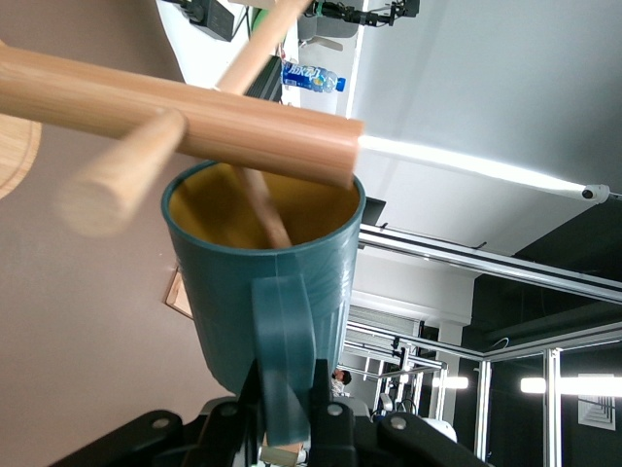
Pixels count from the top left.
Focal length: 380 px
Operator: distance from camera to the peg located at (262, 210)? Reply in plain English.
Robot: Close to 16.4cm.
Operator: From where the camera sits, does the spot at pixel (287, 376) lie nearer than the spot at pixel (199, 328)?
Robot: yes
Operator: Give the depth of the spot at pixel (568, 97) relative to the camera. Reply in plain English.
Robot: Estimated at 275.9cm.
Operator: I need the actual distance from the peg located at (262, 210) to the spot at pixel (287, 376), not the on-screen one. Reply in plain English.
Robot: 7.2cm
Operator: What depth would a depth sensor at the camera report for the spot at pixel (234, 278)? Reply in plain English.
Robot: Close to 12.7cm.
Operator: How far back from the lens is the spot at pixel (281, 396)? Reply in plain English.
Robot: About 12.7cm.
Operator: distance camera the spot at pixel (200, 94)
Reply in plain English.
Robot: Maybe 12.4cm.
